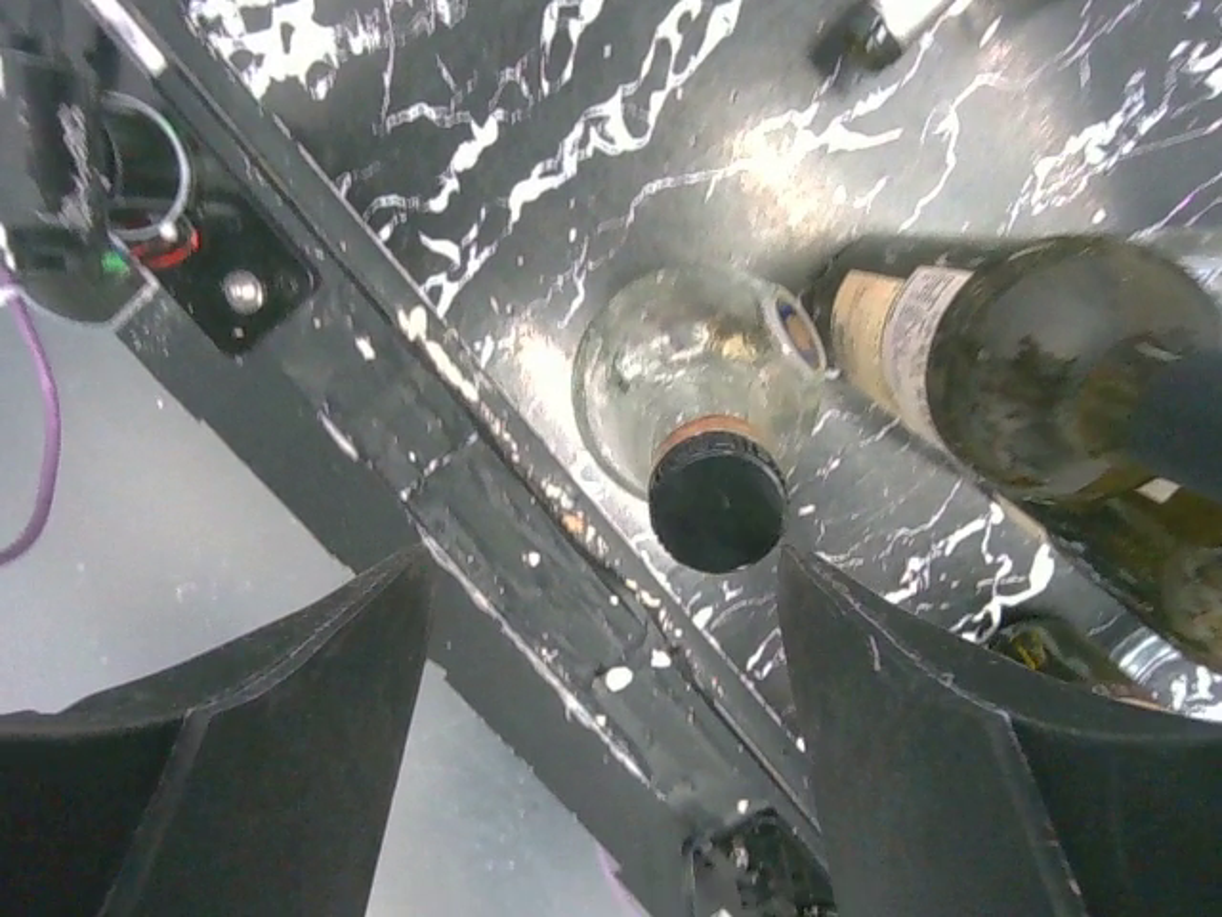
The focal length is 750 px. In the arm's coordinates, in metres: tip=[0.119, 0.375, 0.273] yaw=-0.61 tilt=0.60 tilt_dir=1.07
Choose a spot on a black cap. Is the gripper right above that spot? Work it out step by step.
Black cap: at (715, 486)
Where the gripper would land: (646, 373)
Error right in the image ≈ 0.022 m
Error up in the image ≈ 0.016 m (measured in the arm's xy plane; from this camera angle, the point appears below the landing spot)
Image right, in the arm's axes = (cos(yaw), sin(yaw)) = (cos(-0.61), sin(-0.61)) = (0.820, -0.573)
Image up, in the arm's axes = (-sin(yaw), cos(yaw)) = (0.573, 0.820)
Move = error right × image right + error up × image up = 0.022 × (0.820, -0.573) + 0.016 × (0.573, 0.820) = (0.027, 0.001) m
Target = tip + move = (0.119, 0.375) + (0.027, 0.001) = (0.146, 0.376) m
Length of the move = √(0.027² + 0.001²) = 0.027 m
Lined up (within 0.02 m)? 0.027 ≥ 0.02, so no
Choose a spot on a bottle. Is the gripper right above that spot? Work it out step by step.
Bottle: at (1045, 644)
Where the gripper would land: (646, 373)
Error right in the image ≈ 0.215 m
Error up in the image ≈ -0.139 m
Image right, in the arm's axes = (cos(yaw), sin(yaw)) = (cos(-0.61), sin(-0.61)) = (0.820, -0.573)
Image up, in the arm's axes = (-sin(yaw), cos(yaw)) = (0.573, 0.820)
Move = error right × image right + error up × image up = 0.215 × (0.820, -0.573) + (-0.139) × (0.573, 0.820) = (0.097, -0.237) m
Target = tip + move = (0.119, 0.375) + (0.097, -0.237) = (0.216, 0.138) m
Length of the move = √(0.097² + (-0.237)²) = 0.256 m
Lined up (within 0.02 m)? 0.256 ≥ 0.02, so no
